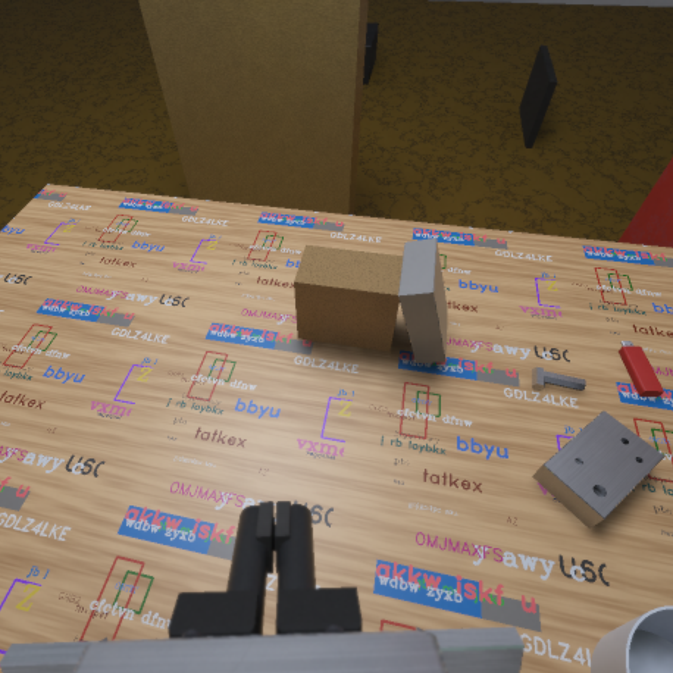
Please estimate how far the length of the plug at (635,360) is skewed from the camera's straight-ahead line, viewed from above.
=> 1°
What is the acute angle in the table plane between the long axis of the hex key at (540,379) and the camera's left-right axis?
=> 15°
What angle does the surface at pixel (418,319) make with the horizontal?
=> 90°
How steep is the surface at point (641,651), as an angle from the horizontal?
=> 0°
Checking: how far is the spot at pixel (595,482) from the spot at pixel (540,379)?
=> 8 centimeters
